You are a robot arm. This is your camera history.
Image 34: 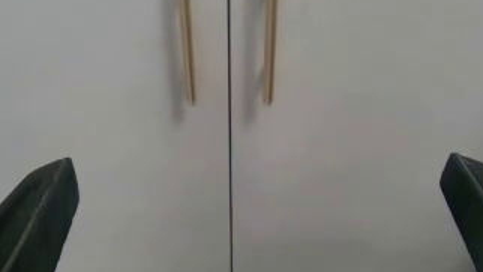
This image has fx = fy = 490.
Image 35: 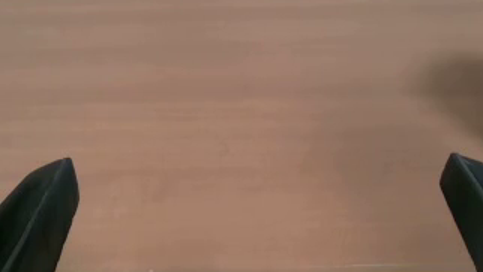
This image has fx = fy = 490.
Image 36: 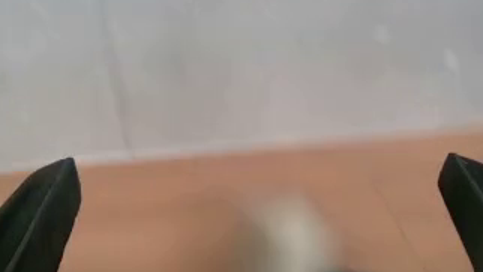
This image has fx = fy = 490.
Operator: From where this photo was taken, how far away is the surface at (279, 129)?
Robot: 75.2 cm
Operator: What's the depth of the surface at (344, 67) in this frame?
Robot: 71.5 cm
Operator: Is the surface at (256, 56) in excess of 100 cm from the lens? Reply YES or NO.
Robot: NO
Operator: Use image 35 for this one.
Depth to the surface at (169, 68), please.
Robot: 63.2 cm
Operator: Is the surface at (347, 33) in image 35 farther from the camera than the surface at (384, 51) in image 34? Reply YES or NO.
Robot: YES
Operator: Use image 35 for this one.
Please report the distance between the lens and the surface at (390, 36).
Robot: 71.9 cm
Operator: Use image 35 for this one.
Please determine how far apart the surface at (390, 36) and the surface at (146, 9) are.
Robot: 37.2 cm
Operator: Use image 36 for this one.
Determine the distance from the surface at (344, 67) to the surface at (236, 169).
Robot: 21.2 cm
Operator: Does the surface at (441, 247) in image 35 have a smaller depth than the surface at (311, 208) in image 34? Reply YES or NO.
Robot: YES
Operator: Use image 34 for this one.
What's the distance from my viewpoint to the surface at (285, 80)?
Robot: 56.5 cm
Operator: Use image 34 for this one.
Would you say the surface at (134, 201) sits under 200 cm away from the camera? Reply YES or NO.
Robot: YES
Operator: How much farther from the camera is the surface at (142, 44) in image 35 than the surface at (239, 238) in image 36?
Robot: 13.1 cm
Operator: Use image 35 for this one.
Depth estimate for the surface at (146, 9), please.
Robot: 79.0 cm
